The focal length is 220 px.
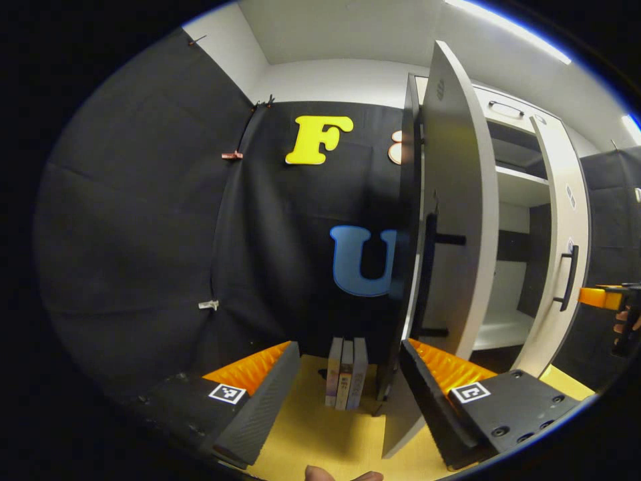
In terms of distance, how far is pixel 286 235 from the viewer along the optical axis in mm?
854

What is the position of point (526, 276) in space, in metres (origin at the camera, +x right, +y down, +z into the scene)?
(0.701, 0.142, 0.466)

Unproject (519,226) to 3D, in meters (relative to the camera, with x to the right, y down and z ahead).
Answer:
(0.706, -0.065, 0.513)

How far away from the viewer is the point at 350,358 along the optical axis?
43.9 centimetres

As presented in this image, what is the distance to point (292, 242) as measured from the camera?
33.52 inches

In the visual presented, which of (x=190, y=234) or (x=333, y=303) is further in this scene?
(x=333, y=303)

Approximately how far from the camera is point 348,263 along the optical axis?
831 millimetres

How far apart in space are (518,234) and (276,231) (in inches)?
36.79

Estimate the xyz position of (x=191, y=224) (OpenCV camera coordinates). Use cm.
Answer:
(-46.3, -6.7, 66.4)

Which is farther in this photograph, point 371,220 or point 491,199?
point 371,220

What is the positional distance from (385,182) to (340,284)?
52.0 cm

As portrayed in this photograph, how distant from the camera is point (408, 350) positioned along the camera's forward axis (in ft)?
0.368

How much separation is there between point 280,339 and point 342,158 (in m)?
0.929

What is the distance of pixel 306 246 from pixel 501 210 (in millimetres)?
760

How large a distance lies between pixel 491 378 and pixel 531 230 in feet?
2.563

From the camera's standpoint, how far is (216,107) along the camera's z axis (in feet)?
2.168

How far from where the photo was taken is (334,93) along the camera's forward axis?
0.919 metres

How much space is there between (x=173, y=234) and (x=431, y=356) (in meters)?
0.740

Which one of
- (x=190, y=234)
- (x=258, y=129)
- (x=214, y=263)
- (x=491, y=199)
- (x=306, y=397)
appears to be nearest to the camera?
(x=491, y=199)

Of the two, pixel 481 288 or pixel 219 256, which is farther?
pixel 219 256

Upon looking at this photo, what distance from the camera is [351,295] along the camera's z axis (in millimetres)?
821

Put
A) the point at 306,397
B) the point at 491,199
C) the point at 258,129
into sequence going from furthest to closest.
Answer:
1. the point at 258,129
2. the point at 306,397
3. the point at 491,199

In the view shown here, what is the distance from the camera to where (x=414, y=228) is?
0.341 meters
